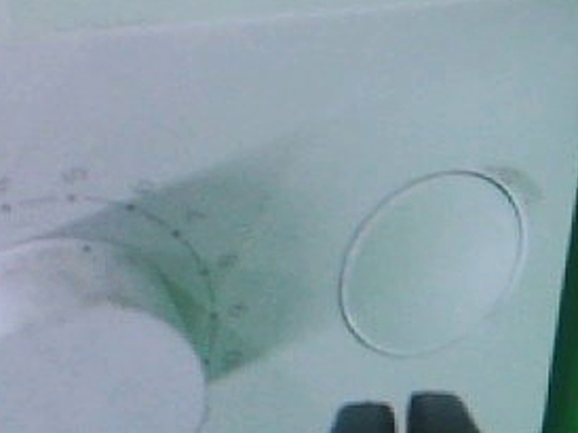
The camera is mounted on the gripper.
Width of the round button please.
(a) 0.06 m (b) 0.03 m
=> (b)
